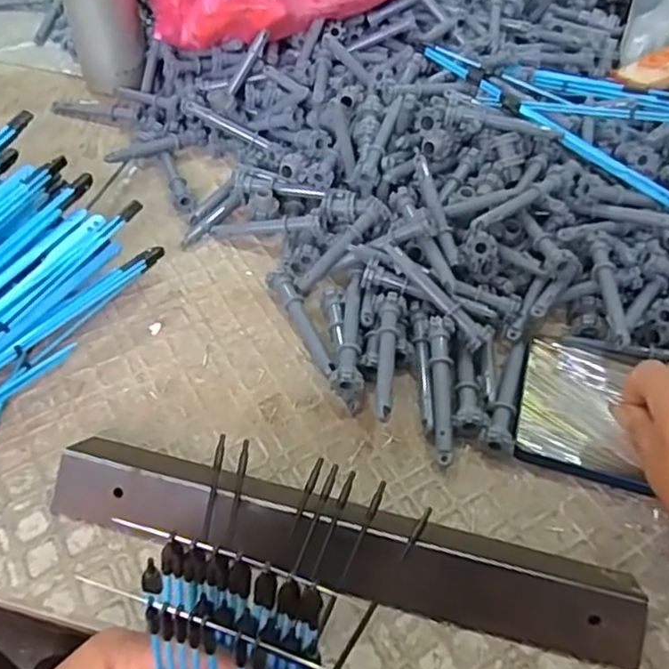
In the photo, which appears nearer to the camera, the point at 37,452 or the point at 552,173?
the point at 37,452

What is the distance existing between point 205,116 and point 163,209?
99mm

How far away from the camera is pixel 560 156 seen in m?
0.528

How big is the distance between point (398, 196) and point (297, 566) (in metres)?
0.274

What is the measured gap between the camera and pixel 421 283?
1.507 ft

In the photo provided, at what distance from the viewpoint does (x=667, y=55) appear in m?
0.603

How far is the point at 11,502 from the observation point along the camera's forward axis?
1.275ft

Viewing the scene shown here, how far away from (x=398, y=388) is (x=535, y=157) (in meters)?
0.232

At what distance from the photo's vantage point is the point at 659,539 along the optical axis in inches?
15.19

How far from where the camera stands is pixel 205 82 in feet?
2.013

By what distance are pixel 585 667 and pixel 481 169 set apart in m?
0.342

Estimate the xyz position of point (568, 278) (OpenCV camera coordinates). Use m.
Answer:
(0.166, -0.041, 0.468)

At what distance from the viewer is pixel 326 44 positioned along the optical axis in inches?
23.00

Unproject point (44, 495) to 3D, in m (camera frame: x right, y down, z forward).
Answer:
(-0.166, 0.090, 0.391)

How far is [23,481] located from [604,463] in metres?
0.346

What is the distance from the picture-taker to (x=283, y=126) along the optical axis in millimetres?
566

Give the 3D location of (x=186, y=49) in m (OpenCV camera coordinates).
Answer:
(-0.143, -0.277, 0.619)

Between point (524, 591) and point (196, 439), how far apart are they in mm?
205

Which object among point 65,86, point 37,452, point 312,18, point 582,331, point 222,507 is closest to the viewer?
point 222,507

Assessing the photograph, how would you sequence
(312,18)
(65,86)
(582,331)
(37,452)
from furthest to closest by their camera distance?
(65,86), (312,18), (582,331), (37,452)

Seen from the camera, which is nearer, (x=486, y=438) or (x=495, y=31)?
(x=486, y=438)

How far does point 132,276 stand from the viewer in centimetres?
47.1

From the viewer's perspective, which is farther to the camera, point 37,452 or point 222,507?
point 37,452
